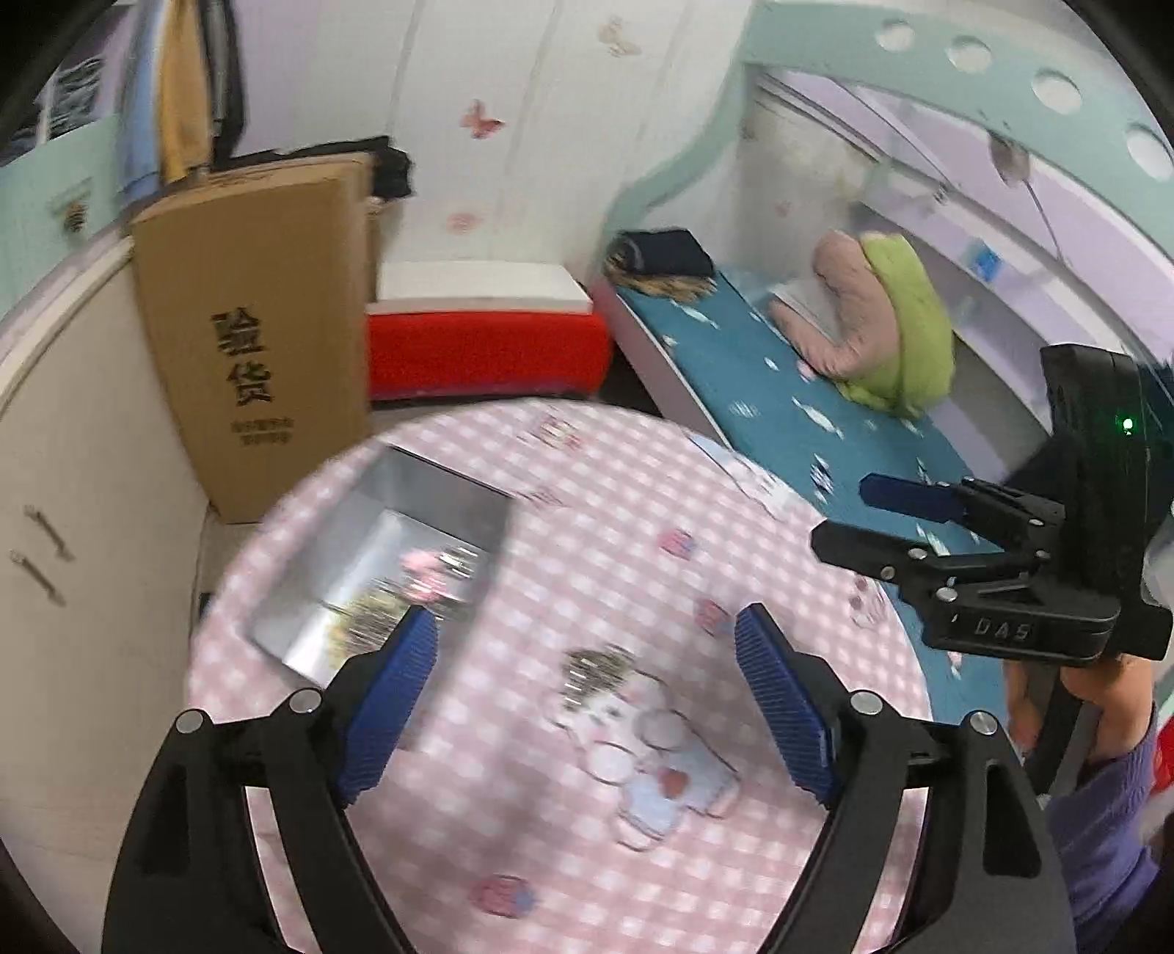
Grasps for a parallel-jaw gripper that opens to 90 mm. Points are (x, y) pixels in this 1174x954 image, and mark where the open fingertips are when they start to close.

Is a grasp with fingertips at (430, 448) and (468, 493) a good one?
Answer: No

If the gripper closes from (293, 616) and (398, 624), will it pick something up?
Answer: No

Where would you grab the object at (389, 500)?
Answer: [[333, 490], [378, 554]]

